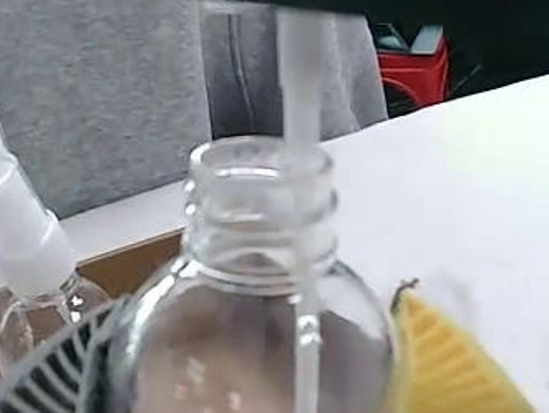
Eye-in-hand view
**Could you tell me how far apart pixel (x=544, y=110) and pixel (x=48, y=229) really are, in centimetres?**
45.9 centimetres

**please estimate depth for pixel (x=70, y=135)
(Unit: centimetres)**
48.0 centimetres

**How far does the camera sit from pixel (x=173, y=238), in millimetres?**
360 millimetres

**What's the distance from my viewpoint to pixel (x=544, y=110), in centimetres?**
58.3 centimetres

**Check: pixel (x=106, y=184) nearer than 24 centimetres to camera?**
no

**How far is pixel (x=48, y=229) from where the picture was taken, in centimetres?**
22.2 centimetres

